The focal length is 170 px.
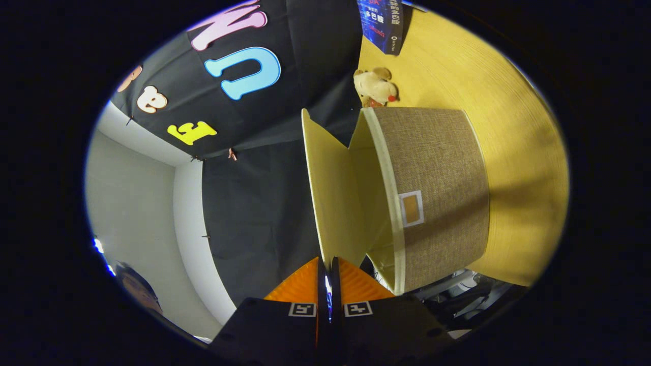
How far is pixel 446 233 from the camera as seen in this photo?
0.144 meters

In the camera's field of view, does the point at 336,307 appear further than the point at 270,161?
No

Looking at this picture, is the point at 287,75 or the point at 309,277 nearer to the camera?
the point at 309,277

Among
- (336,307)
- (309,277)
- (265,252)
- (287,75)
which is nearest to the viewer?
(336,307)

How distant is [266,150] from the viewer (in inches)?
44.92

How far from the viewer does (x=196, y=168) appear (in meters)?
1.150

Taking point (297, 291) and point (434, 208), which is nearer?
point (297, 291)

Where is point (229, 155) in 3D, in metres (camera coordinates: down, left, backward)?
(-0.315, 0.815, -1.156)

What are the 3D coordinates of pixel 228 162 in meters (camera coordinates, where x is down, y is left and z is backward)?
(-0.245, 0.811, -1.145)

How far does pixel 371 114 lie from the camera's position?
0.153m

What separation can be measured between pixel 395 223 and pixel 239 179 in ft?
3.994

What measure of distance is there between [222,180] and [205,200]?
25.1 cm

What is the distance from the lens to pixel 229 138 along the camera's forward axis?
1026 millimetres

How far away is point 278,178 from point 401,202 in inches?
40.89

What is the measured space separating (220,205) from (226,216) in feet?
0.351

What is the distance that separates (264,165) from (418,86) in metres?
1.090

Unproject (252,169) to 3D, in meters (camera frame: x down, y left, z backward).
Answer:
(-0.168, 0.562, -1.122)

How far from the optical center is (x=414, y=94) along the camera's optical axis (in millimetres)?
288

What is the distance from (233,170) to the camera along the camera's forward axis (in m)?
1.130

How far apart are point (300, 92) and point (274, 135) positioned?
0.464m

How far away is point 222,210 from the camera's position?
41.88 inches

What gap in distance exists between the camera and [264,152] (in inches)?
44.88

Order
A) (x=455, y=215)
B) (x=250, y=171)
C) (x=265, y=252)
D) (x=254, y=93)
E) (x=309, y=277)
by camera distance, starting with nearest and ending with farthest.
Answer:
1. (x=309, y=277)
2. (x=455, y=215)
3. (x=254, y=93)
4. (x=265, y=252)
5. (x=250, y=171)
